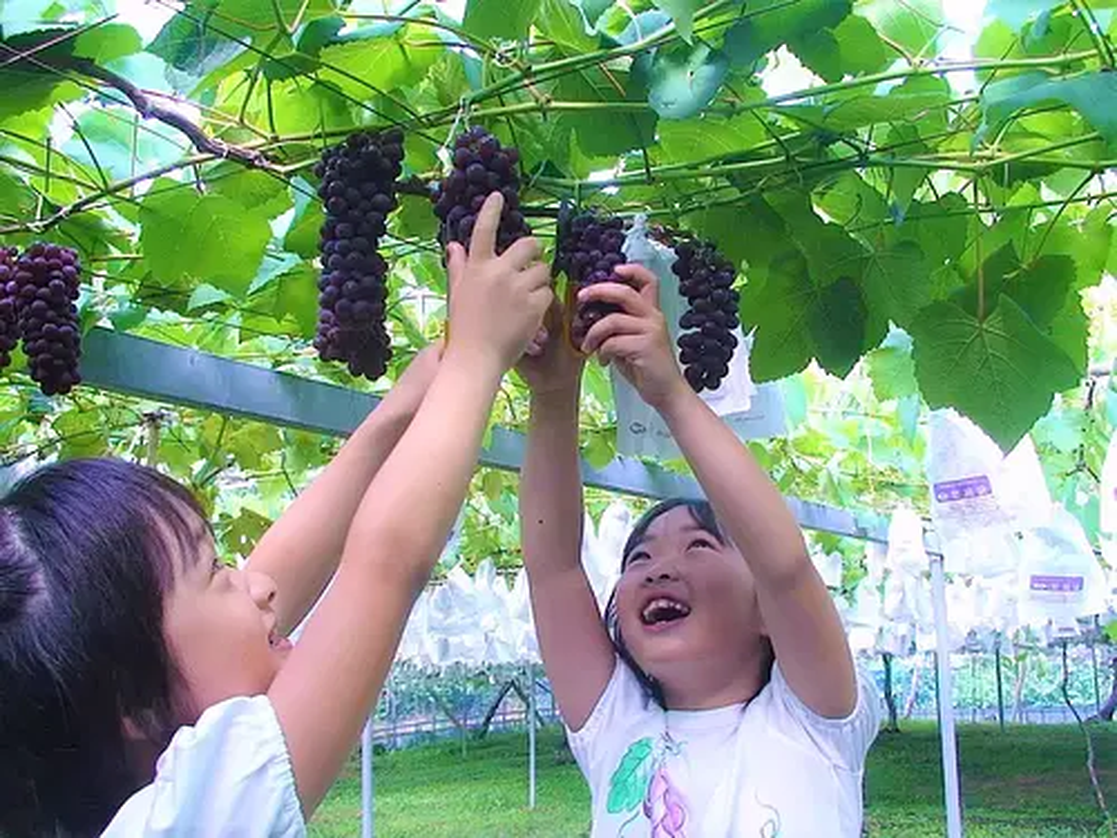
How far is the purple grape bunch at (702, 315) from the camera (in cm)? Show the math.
Edge pixels: (703, 241), (712, 391)
Physical size: about 13.6 cm
Apparent size = sqrt((712 - 703)^2 + (391 - 241)^2) = 150 px
Focal length: about 1340 px
Depth = focal length * physical size / apparent size = 1340 * 13.6 / 150 = 121.5 cm
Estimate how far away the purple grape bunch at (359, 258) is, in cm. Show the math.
Edge pixels: (367, 132), (351, 374)
Physical size: about 19.9 cm
Apparent size = sqrt((367 - 351)^2 + (374 - 132)^2) = 243 px
Depth = focal length * physical size / apparent size = 1340 * 19.9 / 243 = 109.7 cm
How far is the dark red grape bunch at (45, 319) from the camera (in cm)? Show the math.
Edge pixels: (46, 244), (46, 395)
Physical size: about 15.0 cm
Apparent size = 395 - 244 = 151 px
Depth = focal length * physical size / apparent size = 1340 * 15.0 / 151 = 133.1 cm
